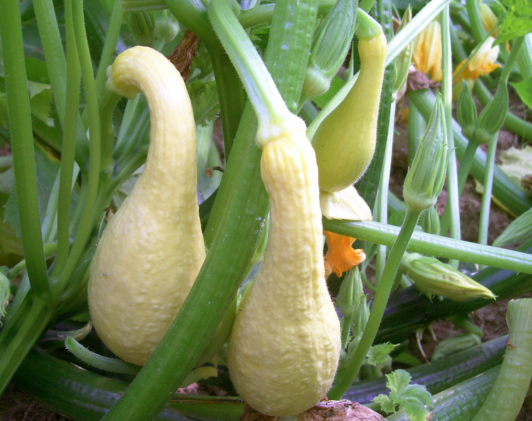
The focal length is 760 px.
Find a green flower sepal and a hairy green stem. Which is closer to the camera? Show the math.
Green flower sepal: pixel (441, 278), depth ≈ 53.8 cm
Hairy green stem: pixel (376, 307), depth ≈ 44.9 cm
Depths: 44.9 < 53.8
Closer to the camera: hairy green stem
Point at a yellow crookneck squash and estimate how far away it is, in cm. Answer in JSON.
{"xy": [149, 219], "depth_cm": 41.8}
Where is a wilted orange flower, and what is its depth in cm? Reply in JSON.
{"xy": [429, 51], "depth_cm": 78.9}
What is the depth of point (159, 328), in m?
0.434
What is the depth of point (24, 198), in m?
0.444
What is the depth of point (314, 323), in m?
0.411
